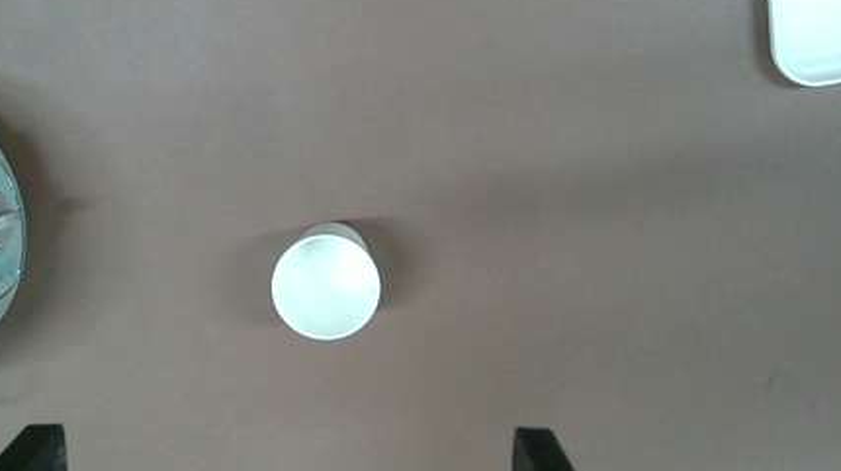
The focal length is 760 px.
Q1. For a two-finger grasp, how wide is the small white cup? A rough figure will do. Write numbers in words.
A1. Seven centimetres.

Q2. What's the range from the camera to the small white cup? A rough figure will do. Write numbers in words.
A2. Fifty-two centimetres.

